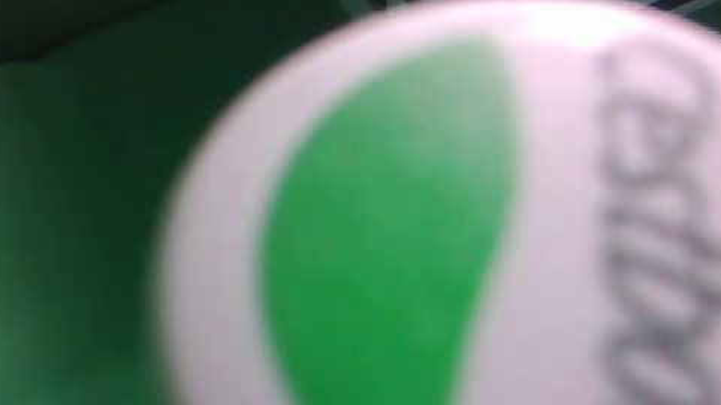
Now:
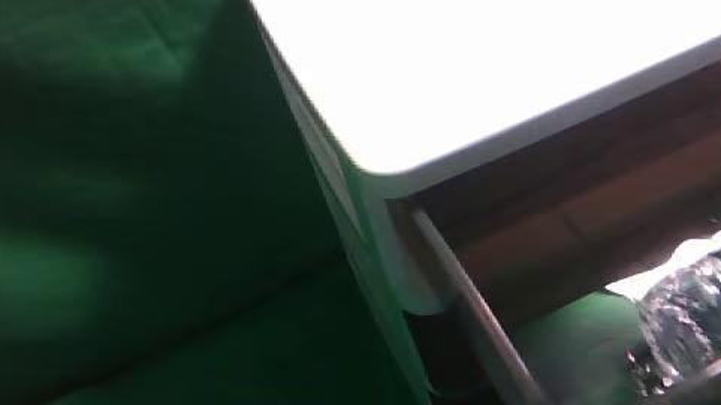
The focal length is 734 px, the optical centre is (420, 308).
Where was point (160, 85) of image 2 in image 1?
out of view
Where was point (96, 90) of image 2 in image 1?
out of view
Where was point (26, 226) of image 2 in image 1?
out of view
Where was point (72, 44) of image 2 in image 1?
out of view
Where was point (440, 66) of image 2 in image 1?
out of view
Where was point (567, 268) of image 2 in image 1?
out of view
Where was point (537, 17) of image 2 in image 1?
out of view
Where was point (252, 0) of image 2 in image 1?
out of view
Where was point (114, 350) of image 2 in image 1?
[48, 13]
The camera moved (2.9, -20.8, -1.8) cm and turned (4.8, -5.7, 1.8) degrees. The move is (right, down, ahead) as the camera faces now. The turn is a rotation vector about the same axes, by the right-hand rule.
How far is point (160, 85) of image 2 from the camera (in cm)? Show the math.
Match in image 1: out of view, so can't triangulate
Estimated depth ≈ 50.0 cm
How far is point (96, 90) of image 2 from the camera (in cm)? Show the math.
Match in image 1: out of view, so can't triangulate
Estimated depth ≈ 48.3 cm
